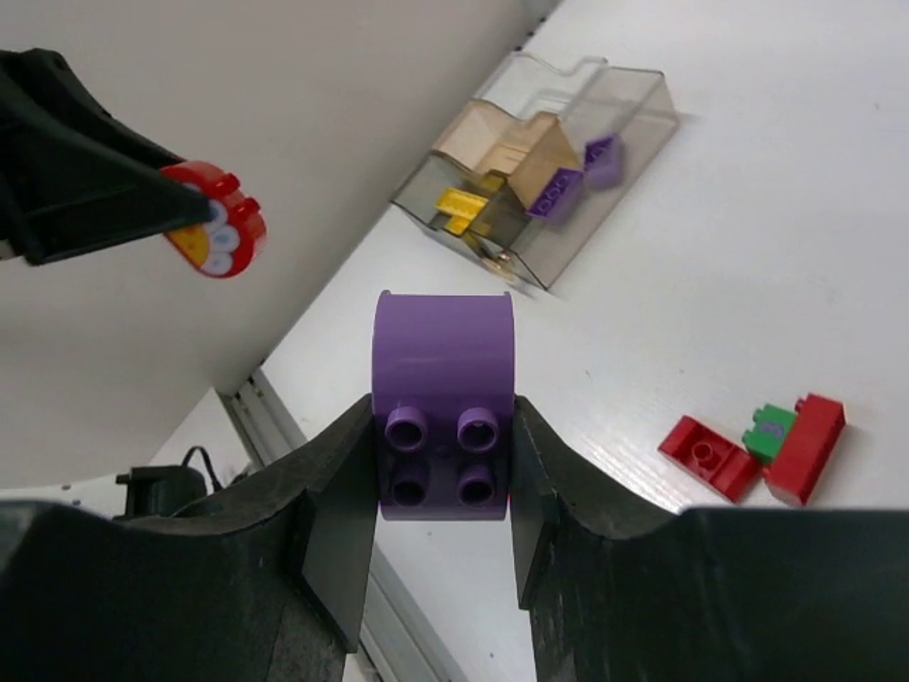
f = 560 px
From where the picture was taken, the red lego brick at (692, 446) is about 15 in away.
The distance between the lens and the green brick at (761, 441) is 13 in.
